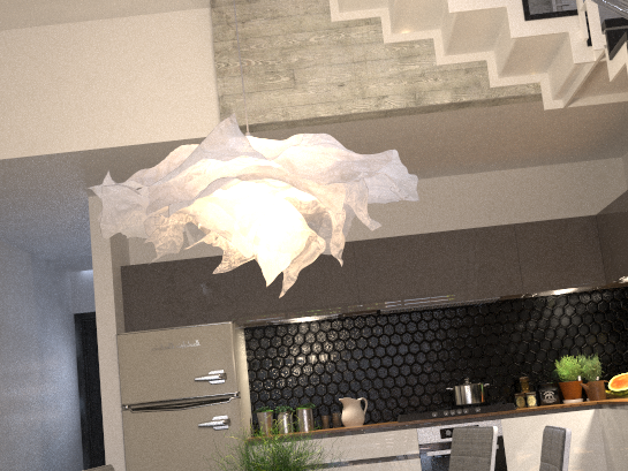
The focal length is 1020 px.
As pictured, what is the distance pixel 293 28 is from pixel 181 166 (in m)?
3.16

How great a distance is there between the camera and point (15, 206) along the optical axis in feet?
24.6

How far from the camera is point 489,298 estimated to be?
7.52m

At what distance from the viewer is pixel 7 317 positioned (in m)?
8.68

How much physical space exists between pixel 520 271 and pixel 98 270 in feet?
10.1

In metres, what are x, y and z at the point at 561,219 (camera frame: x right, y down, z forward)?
(1.84, -0.12, 7.55)

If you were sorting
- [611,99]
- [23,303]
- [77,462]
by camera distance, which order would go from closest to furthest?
[611,99] < [23,303] < [77,462]

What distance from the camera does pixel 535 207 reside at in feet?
26.0

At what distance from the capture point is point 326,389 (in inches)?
305

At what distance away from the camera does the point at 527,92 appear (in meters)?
5.96

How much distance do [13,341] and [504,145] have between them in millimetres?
4493

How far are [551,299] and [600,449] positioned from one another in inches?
49.7

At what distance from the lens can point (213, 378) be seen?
23.1 ft

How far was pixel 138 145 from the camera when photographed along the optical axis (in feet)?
20.4

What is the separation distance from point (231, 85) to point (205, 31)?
48cm

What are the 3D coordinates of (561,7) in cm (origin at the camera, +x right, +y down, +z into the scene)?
(146, -135, 599)

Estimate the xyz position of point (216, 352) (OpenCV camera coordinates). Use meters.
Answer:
(-0.68, 0.82, 7.14)

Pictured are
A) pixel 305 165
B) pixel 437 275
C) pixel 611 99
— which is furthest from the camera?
pixel 437 275

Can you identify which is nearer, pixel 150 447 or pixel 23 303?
pixel 150 447

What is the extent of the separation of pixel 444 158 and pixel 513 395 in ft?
6.17

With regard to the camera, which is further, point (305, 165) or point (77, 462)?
point (77, 462)

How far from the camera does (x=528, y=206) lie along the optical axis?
7931mm

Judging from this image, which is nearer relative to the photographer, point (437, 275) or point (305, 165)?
point (305, 165)
